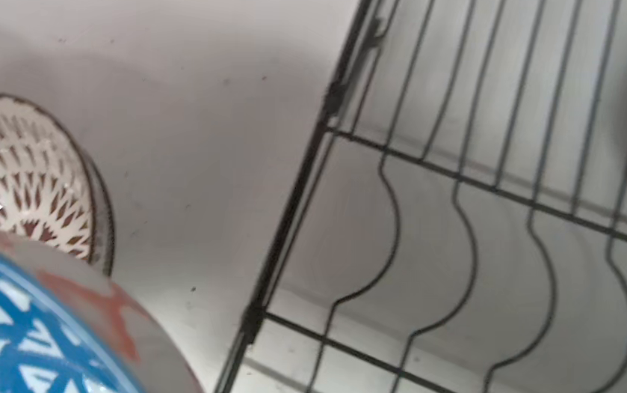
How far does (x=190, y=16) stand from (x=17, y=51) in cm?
10.4

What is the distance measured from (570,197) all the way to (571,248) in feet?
0.073

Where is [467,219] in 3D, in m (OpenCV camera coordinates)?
(0.068, 0.010, 0.249)

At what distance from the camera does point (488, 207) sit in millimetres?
253

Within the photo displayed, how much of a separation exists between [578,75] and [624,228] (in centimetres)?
7.2

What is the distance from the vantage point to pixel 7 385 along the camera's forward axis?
0.360 ft

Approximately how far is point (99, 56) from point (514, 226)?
0.233 m

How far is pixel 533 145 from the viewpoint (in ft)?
0.861

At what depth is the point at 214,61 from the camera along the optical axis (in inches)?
11.08

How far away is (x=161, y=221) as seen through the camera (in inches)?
10.11

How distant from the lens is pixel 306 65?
0.287 metres

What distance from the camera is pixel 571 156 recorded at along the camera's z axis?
264 millimetres

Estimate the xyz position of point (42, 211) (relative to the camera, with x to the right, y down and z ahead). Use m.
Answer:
(-0.127, 0.007, 0.218)

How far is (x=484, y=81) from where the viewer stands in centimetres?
27.0

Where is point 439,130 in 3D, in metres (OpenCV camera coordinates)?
(0.059, -0.030, 0.261)

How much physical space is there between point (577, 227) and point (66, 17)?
0.289 m

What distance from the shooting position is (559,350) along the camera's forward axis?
243mm

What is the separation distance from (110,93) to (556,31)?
23.7 centimetres
